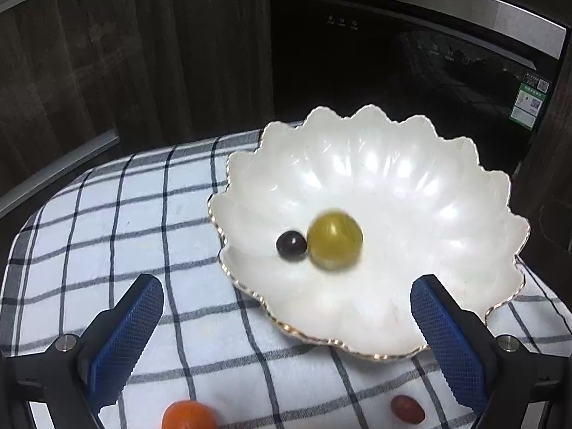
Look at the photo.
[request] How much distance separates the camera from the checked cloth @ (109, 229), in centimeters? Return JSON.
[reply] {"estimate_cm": 31.9}
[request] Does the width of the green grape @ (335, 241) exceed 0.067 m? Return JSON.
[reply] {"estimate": false}
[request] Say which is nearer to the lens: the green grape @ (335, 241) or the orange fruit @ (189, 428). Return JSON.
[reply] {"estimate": "orange fruit"}
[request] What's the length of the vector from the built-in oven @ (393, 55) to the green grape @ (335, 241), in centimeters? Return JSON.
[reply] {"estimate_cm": 40.3}
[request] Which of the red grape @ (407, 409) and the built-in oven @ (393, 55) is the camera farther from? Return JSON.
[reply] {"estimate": "built-in oven"}
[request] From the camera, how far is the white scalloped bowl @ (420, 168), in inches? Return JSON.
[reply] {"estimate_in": 13.5}
